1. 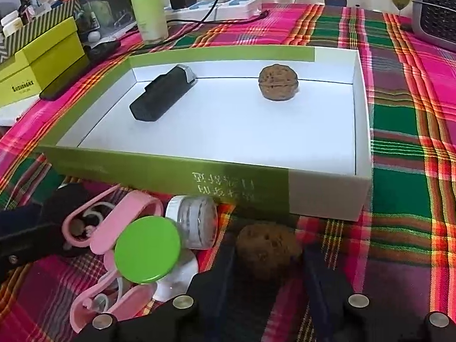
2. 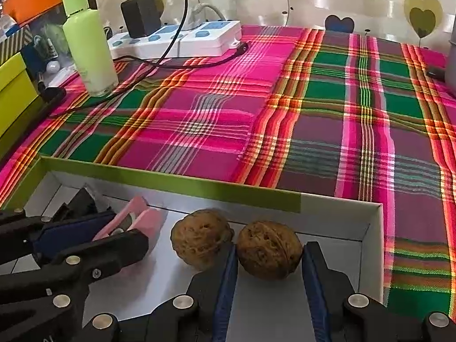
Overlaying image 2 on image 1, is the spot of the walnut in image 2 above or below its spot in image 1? Below
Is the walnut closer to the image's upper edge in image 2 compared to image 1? No
